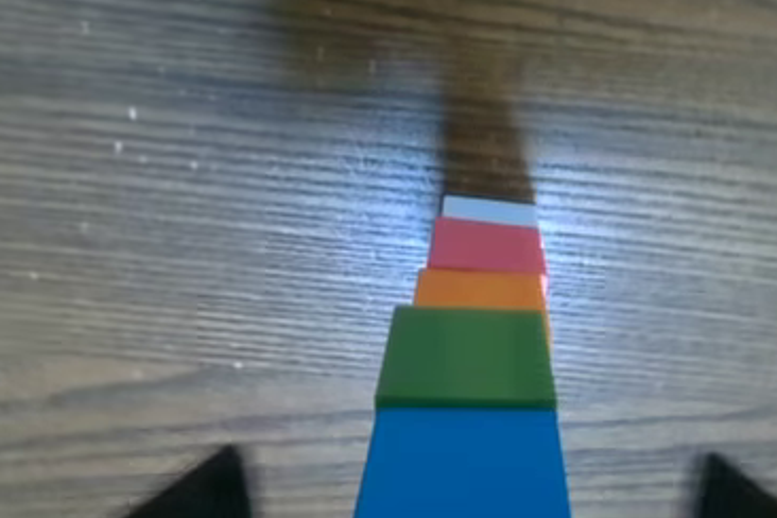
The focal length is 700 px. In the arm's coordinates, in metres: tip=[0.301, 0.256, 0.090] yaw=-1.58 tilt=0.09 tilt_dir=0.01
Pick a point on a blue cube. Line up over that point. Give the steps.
Blue cube: pixel (438, 510)
Spot straight below the gripper: (467, 488)
Error right in the picture ≈ -0.003 m
Error up in the picture ≈ 0.006 m, after correcting for the viewing angle (in raw pixels, the point is below the landing spot)
Picture right, in the arm's axes = (cos(yaw), sin(yaw)) = (cos(-1.58), sin(-1.58)) = (-0.009, -1.000)
Picture up, in the arm's axes = (-sin(yaw), cos(yaw)) = (1.000, -0.009)
Move = error right × picture right + error up × picture up = -0.003 × (-0.009, -1.000) + 0.006 × (1.000, -0.009) = (0.006, 0.003) m
New position = tip + move = (0.301, 0.256) + (0.006, 0.003) = (0.307, 0.259) m
Length of the move = √(0.006² + 0.003²) = 0.007 m
Lined up before moving (within 0.02 m)? 0.007 < 0.02, so yes
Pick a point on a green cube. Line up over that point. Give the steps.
Green cube: pixel (465, 355)
Spot straight below the gripper: (467, 488)
Error right in the picture ≈ 0.000 m
Error up in the picture ≈ 0.010 m
Picture right, in the arm's axes = (cos(yaw), sin(yaw)) = (cos(-1.58), sin(-1.58)) = (-0.009, -1.000)
Picture up, in the arm's axes = (-sin(yaw), cos(yaw)) = (1.000, -0.009)
Move = error right × picture right + error up × picture up = 0.000 × (-0.009, -1.000) + 0.010 × (1.000, -0.009) = (0.010, 0.000) m
New position = tip + move = (0.301, 0.256) + (0.010, 0.000) = (0.311, 0.256) m
Length of the move = √(0.010² + 0.000²) = 0.010 m
Lined up before moving (within 0.02 m)? 0.010 < 0.02, so yes
